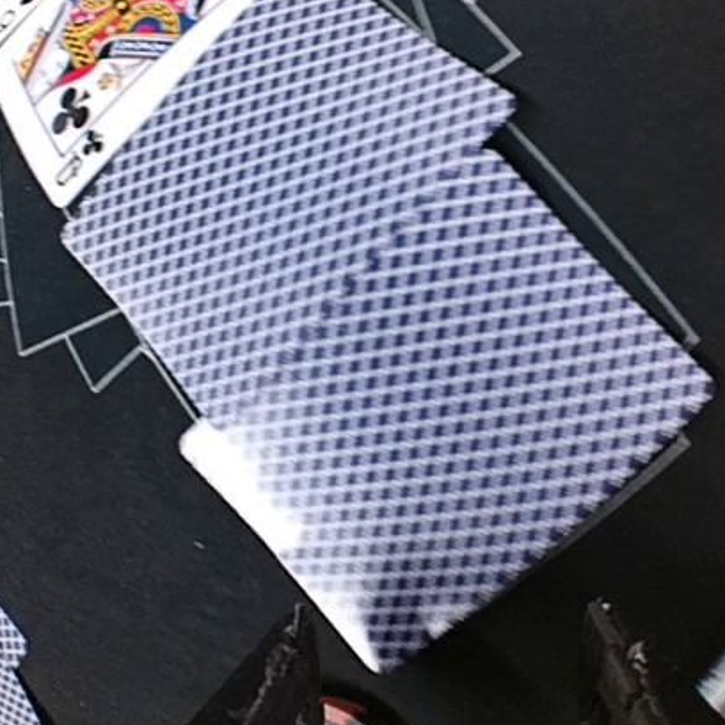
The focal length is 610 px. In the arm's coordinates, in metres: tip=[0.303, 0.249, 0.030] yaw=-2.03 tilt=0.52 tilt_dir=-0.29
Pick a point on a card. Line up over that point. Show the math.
Card: pixel (125, 27)
Going straight down, the gripper lands at: (459, 612)
Gap right in the image ≈ -0.077 m
Gap up in the image ≈ 0.127 m
Image right, in the arm's axes = (cos(yaw), sin(yaw)) = (cos(-2.03), sin(-2.03)) = (-0.443, -0.896)
Image up, in the arm's axes = (-sin(yaw), cos(yaw)) = (0.896, -0.443)
Move = gap right * image right + gap up * image up = -0.077 * (-0.443, -0.896) + 0.127 * (0.896, -0.443) = (0.148, 0.013) m
New position = tip + move = (0.303, 0.249) + (0.148, 0.013) = (0.451, 0.262) m
Length of the move = sqrt(0.148^2 + 0.013^2) = 0.149 m
Lined up to begin with (within 0.02 m)? 0.149 >= 0.02, so no
